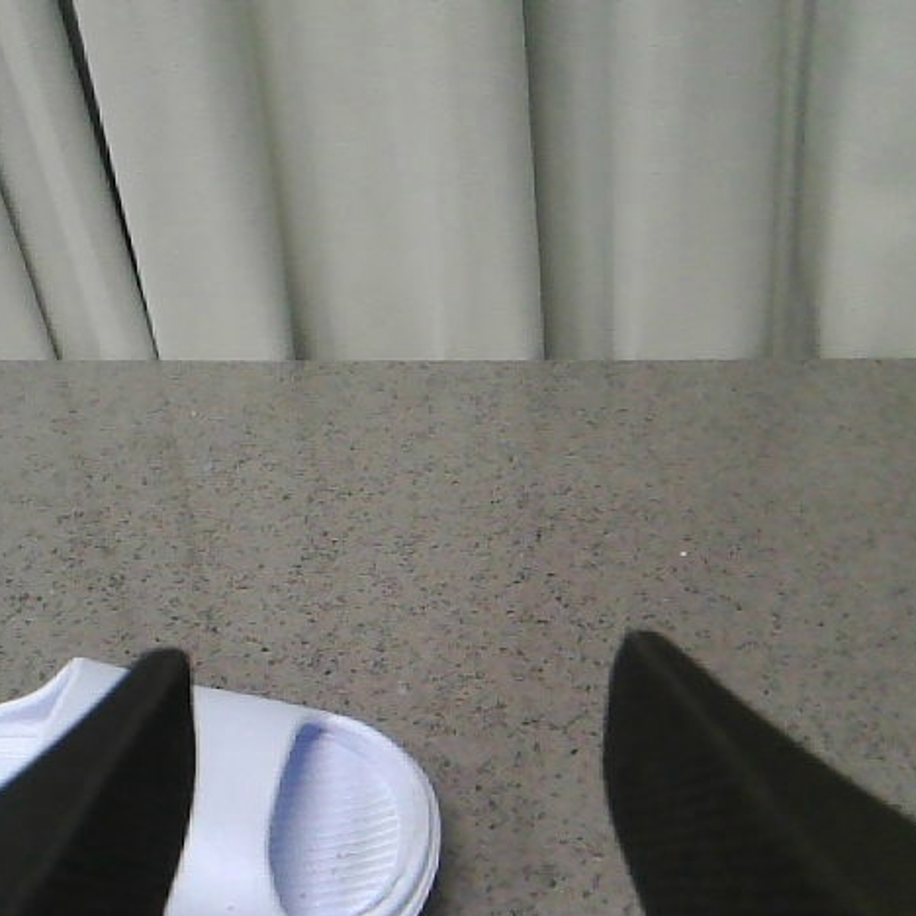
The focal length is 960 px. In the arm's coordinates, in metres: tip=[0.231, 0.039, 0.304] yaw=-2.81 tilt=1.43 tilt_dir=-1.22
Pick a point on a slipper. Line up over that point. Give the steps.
Slipper: at (312, 842)
Spot straight below the gripper: below the image
Offset right in the image ≈ -0.044 m
Offset up in the image ≈ 0.118 m
Image right, in the arm's axes = (cos(yaw), sin(yaw)) = (cos(-2.81), sin(-2.81)) = (-0.946, -0.326)
Image up, in the arm's axes = (-sin(yaw), cos(yaw)) = (0.326, -0.946)
Move = offset right × image right + offset up × image up = -0.044 × (-0.946, -0.326) + 0.118 × (0.326, -0.946) = (0.080, -0.097) m
New position = tip + move = (0.231, 0.039) + (0.080, -0.097) = (0.311, -0.058) m
Length of the move = √(0.080² + (-0.097)²) = 0.126 m
Lined up already (within 0.02 m)? 0.126 ≥ 0.02, so no
